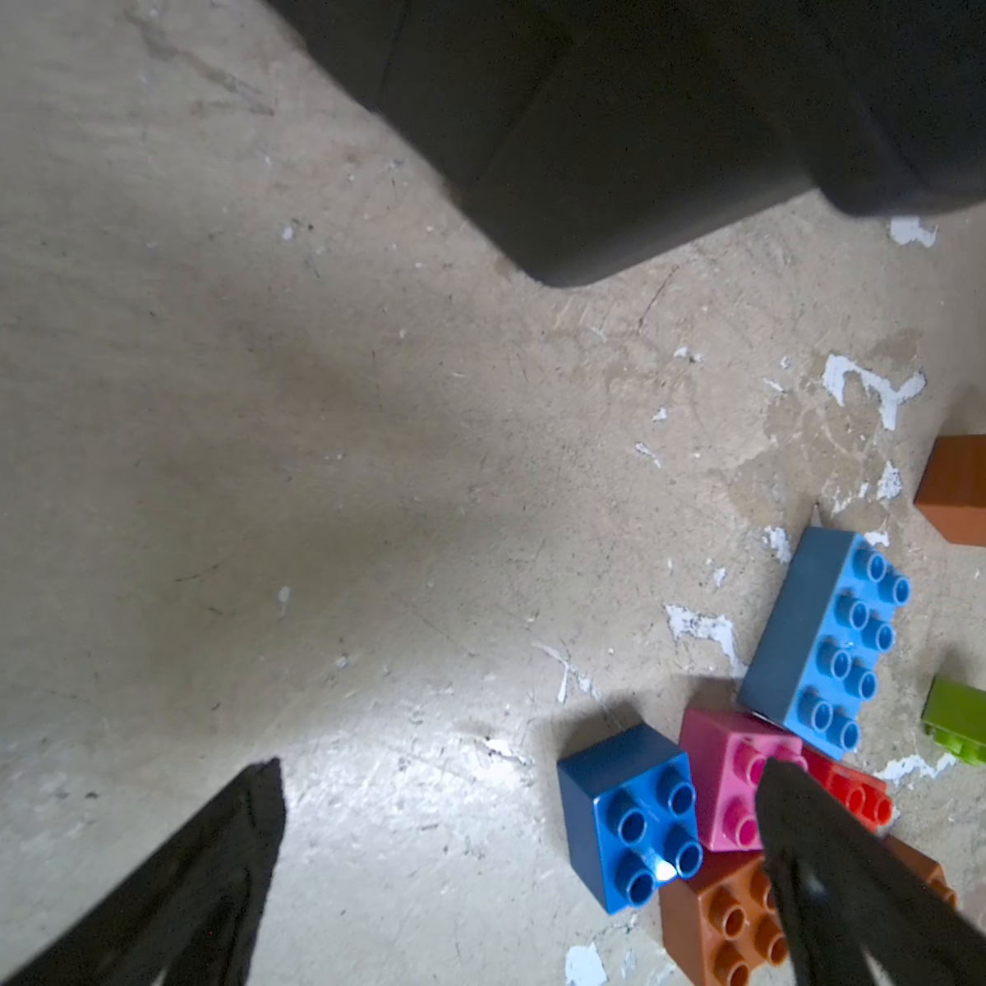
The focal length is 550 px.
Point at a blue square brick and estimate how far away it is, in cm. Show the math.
Location: (628, 810)
Endpoints: (566, 827), (696, 808)
Size in the image = sqrt((696 - 566)**2 + (827 - 808)**2) = 131 px
Actual size ~ 3.5 cm
Distance = focal length * actual size / size in the image = 550 * 3.5 / 131 = 14.7 cm
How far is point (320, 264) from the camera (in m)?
0.127
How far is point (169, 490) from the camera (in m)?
0.116
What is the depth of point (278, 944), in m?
0.127
